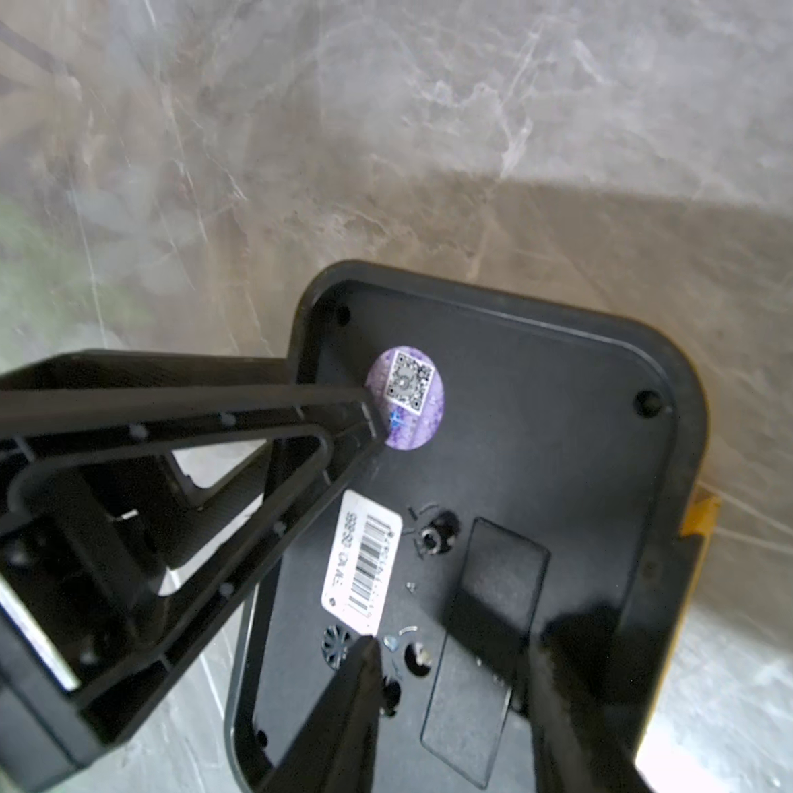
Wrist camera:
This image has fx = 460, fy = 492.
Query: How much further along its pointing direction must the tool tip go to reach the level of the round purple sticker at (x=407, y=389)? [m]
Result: Close to 0.036 metres.
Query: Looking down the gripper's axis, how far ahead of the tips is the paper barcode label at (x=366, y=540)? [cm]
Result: The paper barcode label at (x=366, y=540): 2.6 centimetres.
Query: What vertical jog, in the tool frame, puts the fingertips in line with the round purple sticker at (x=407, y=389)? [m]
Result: You'd move 0.042 metres up.
